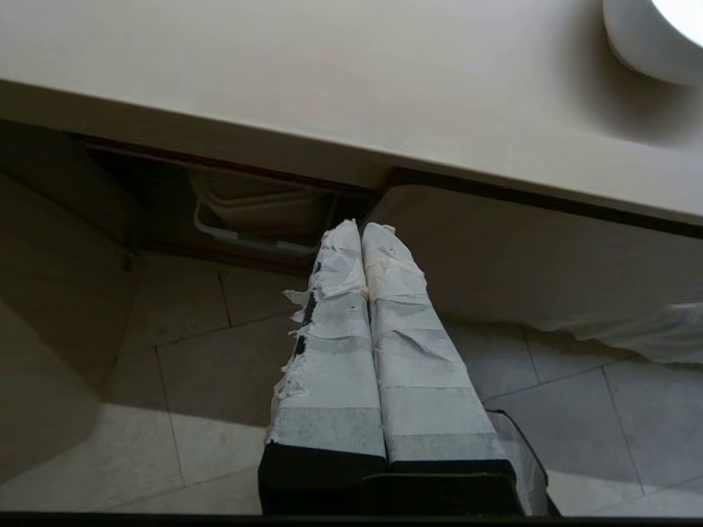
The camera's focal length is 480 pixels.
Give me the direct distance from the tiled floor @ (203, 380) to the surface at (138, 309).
23cm
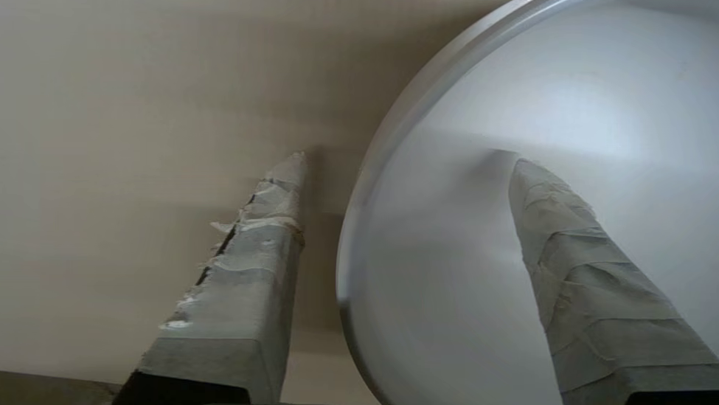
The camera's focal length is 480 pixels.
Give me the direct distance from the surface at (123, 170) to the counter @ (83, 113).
2cm
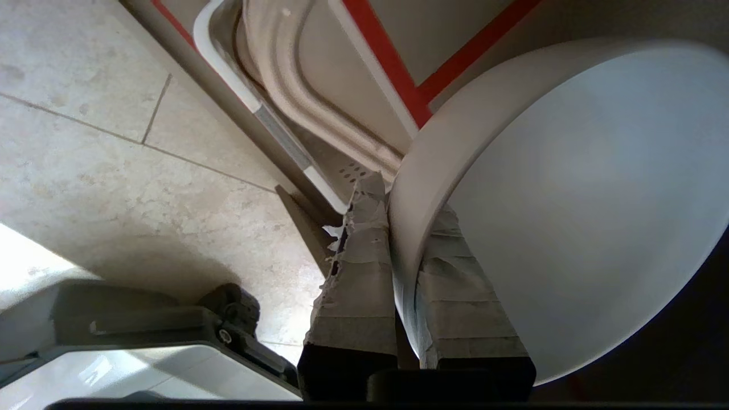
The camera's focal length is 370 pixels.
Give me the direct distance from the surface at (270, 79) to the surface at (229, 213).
48cm
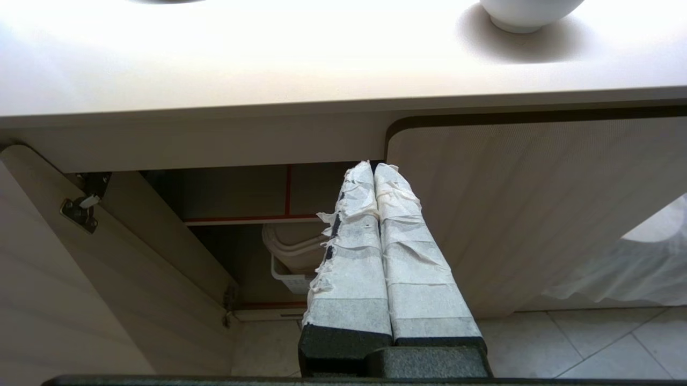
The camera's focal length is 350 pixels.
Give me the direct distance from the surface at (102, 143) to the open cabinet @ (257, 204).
40cm
